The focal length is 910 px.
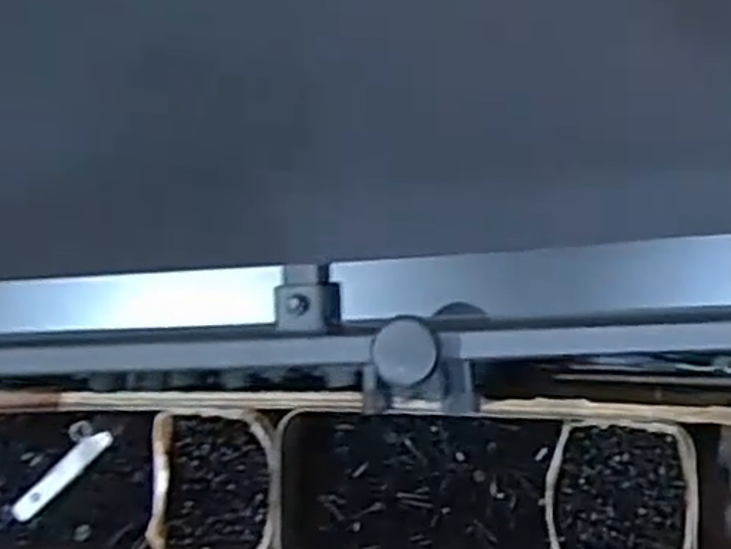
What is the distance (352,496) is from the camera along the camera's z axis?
754 millimetres

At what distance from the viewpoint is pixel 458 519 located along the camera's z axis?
2.385 feet

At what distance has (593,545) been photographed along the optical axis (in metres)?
0.690

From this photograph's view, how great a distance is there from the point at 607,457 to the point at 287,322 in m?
0.331

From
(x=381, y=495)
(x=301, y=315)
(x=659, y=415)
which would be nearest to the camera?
(x=301, y=315)

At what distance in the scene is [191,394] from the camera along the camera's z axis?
73.5 centimetres

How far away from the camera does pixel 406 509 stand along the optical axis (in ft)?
2.431

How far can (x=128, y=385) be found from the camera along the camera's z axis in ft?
2.379

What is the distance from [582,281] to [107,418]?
1.425 feet

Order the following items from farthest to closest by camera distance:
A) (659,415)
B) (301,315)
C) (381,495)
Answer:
(381,495), (659,415), (301,315)

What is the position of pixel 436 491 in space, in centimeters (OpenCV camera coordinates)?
(5.8, 17.0, 73.5)

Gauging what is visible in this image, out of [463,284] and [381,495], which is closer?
[463,284]

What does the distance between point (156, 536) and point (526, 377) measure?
0.320 metres

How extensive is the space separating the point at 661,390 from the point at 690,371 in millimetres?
100

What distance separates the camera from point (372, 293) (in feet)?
1.599

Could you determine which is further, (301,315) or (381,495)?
(381,495)

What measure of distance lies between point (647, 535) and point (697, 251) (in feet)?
0.888

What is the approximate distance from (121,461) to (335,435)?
180mm

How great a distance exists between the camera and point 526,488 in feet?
2.341

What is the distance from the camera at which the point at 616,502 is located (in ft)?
2.260

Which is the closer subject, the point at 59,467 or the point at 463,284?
the point at 463,284

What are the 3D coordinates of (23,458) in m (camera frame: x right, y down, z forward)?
(-0.291, 0.155, 0.818)

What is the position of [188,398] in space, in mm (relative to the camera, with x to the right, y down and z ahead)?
(-137, 95, 737)
